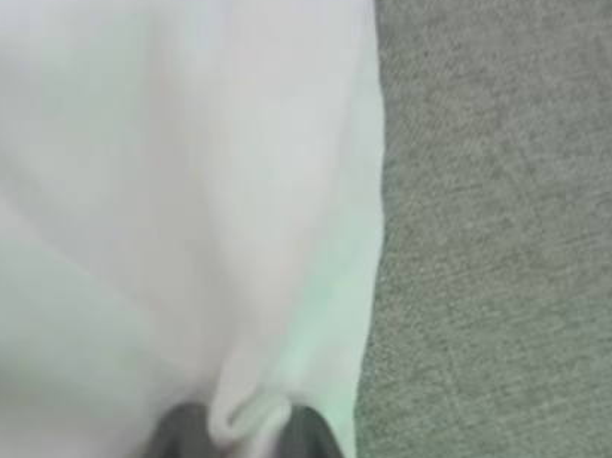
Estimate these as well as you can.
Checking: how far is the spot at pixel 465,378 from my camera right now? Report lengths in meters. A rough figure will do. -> 0.11
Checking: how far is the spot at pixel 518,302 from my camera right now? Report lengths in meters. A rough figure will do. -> 0.11
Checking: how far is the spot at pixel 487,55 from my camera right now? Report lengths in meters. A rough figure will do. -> 0.13
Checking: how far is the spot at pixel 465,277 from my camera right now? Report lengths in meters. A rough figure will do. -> 0.11
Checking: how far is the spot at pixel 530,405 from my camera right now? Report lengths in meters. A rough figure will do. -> 0.11
